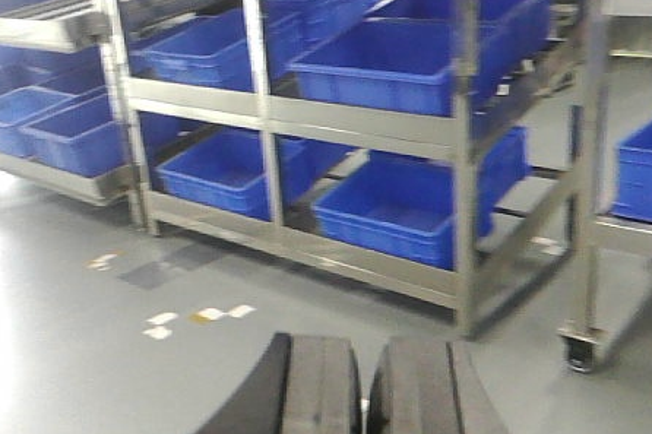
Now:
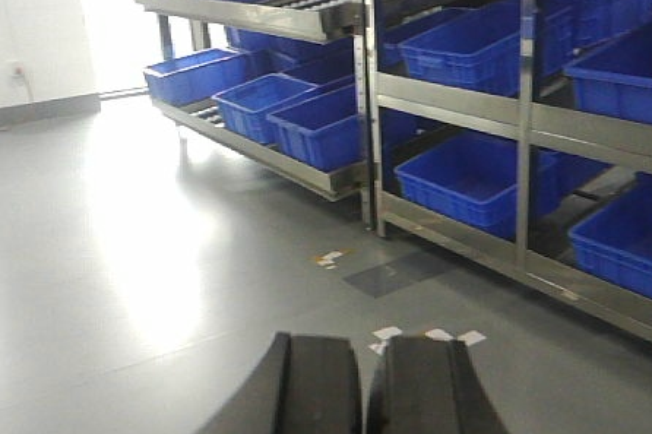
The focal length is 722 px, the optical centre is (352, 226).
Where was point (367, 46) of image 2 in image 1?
[115, 53]
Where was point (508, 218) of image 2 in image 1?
[265, 201]
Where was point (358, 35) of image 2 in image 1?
[105, 44]
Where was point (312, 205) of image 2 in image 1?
[81, 213]
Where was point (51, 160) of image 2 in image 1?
out of view
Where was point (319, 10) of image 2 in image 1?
[63, 21]
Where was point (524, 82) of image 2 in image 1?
[258, 78]
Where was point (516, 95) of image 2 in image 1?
[254, 90]
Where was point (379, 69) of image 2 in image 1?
[130, 75]
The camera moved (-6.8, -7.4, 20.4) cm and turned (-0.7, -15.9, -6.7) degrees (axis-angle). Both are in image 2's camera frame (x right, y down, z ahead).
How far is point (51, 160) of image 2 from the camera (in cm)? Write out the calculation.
Match in image 1: out of view, so can't triangulate
Depth by eye ≈ 355.3 cm
